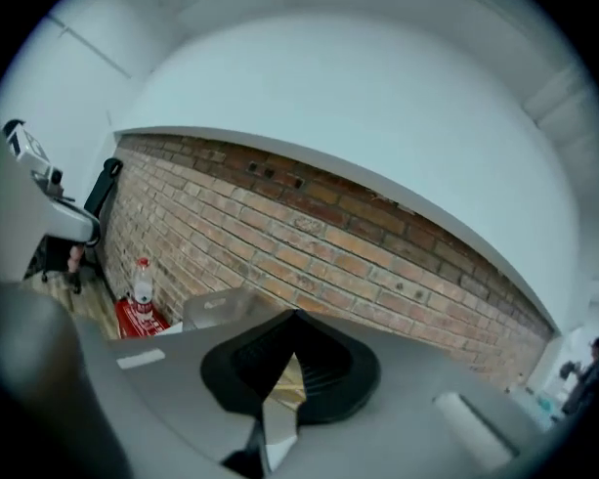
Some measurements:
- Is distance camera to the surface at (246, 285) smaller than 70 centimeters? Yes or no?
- yes
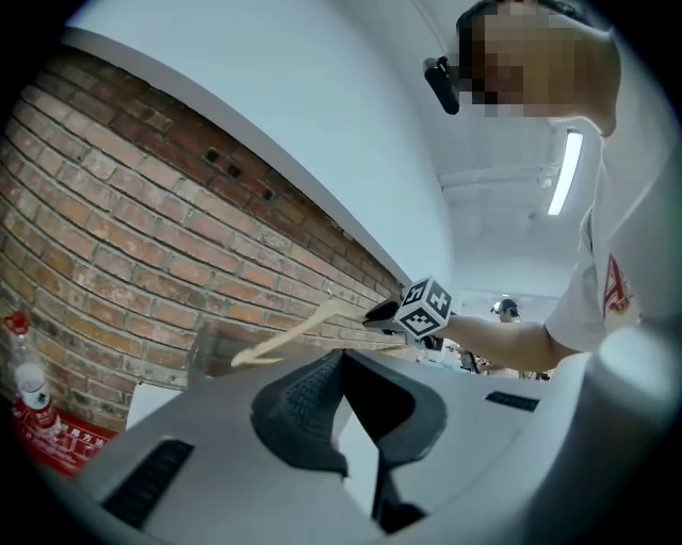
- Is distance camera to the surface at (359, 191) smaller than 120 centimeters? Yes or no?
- yes
